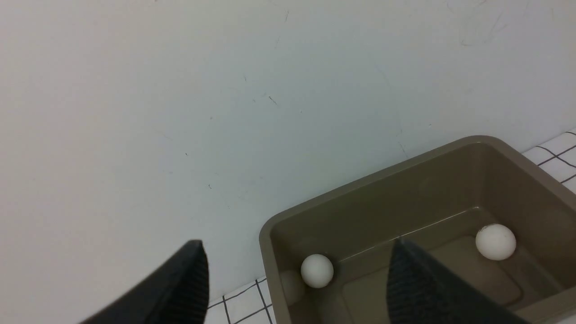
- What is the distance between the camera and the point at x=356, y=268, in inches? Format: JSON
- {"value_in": 19.4}
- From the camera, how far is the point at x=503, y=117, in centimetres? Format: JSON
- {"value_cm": 49.1}
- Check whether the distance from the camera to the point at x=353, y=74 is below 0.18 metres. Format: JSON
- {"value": false}
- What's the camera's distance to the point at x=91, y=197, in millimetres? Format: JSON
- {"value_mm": 406}
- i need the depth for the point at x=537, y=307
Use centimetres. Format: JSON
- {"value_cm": 31.8}
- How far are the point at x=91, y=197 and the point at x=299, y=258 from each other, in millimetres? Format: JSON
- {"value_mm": 233}
